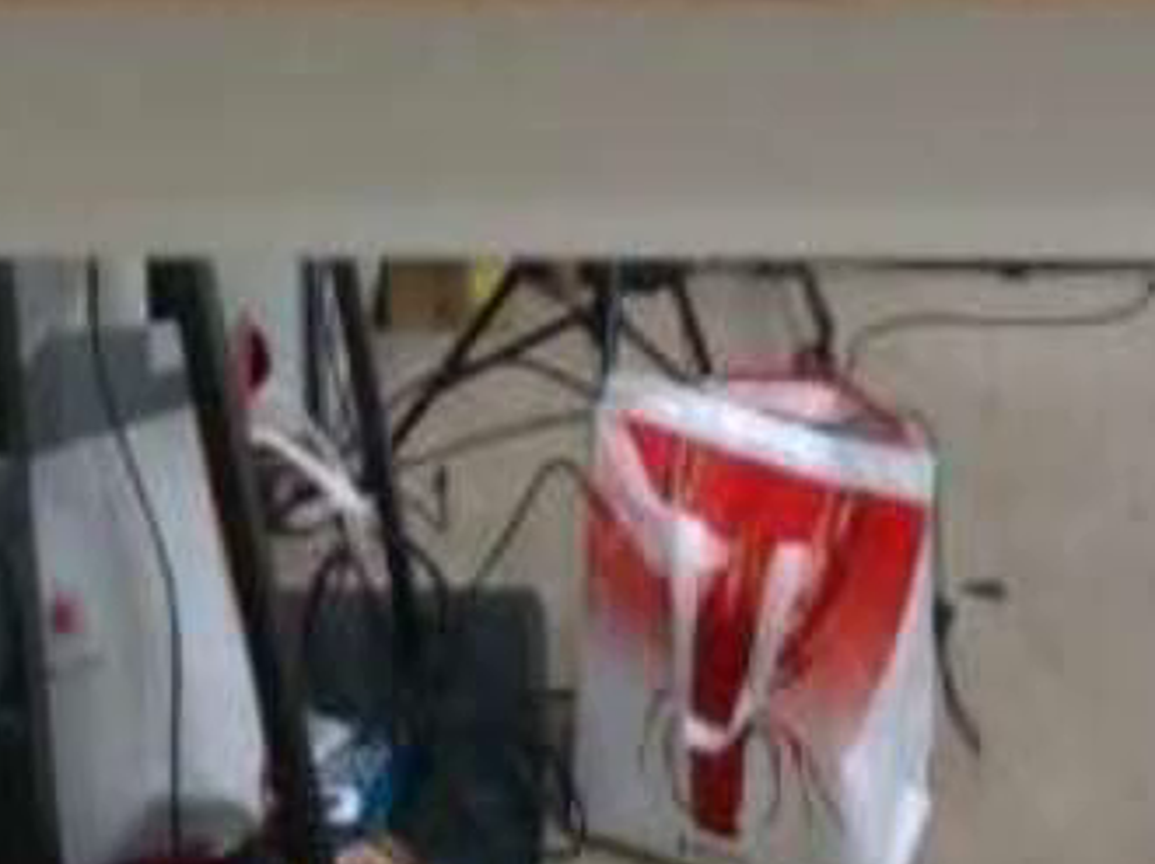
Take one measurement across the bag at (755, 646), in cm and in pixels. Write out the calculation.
Real size ≈ 29.3 cm
Endpoints: (581, 636), (931, 657)
Size in pixels = sqrt((931 - 581)^2 + (657 - 636)^2) = 351 px
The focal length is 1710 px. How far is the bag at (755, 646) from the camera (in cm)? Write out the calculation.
Distance = focal length * real size / size in pixels = 1710 * 29.3 / 351 = 142.7 cm
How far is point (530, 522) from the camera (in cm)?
203.4
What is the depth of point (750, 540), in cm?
137.4
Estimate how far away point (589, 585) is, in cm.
146.7
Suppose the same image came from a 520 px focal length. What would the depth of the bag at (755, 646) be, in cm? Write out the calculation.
Distance = focal length * real size / size in pixels = 520 * 29.3 / 351 = 43.4 cm
